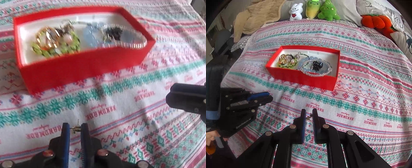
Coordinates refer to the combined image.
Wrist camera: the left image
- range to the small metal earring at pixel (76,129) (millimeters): 134
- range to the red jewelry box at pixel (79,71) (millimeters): 154
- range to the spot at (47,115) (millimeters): 137
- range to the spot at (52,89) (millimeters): 155
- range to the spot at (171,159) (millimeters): 141
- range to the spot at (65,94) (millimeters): 156
